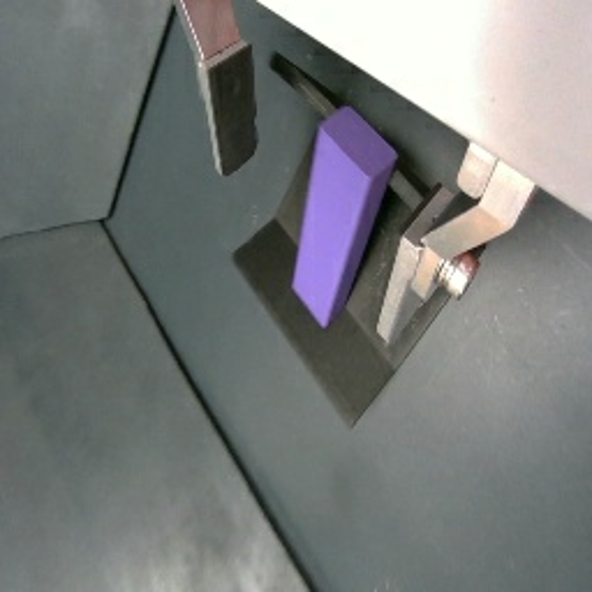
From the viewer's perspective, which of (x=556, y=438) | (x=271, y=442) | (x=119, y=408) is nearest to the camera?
(x=556, y=438)

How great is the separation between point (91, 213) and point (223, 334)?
189 mm

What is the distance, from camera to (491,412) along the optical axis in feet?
0.685

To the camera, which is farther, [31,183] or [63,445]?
[31,183]

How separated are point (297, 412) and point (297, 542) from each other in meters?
0.084

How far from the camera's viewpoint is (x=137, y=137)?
358 millimetres

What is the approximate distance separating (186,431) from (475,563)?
23.2 cm

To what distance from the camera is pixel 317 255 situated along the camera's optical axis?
20.7 cm

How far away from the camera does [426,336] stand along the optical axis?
0.225 m

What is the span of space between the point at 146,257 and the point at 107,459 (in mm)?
147

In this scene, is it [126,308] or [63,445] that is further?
[126,308]

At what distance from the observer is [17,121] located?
340 millimetres

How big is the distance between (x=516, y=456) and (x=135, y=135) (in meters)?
0.376

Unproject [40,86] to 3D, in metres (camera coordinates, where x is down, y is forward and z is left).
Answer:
(-0.144, 0.328, 0.229)

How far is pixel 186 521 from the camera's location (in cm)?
29.6

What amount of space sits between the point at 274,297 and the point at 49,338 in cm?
25.1

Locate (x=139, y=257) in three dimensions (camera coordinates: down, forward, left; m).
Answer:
(-0.030, 0.373, 0.155)

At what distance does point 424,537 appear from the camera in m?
0.237

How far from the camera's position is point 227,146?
0.160 meters

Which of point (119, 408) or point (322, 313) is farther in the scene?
point (119, 408)

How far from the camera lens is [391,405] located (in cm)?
24.1

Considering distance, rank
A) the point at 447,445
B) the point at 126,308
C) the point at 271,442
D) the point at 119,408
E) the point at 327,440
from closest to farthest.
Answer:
the point at 447,445 → the point at 327,440 → the point at 271,442 → the point at 119,408 → the point at 126,308

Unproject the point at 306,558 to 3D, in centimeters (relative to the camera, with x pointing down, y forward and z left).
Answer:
(16.0, 29.1, -1.4)
